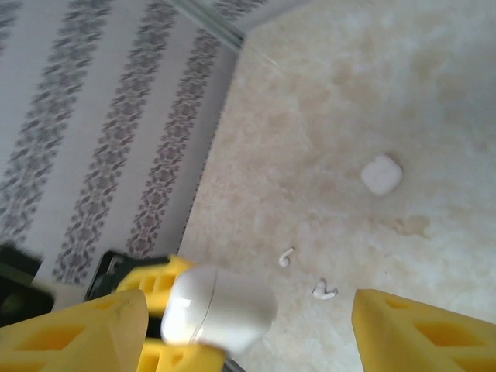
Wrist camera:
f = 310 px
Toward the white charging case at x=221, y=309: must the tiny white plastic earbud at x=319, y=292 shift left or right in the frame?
Left.

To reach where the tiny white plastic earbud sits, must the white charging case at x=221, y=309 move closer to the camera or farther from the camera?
Farther.

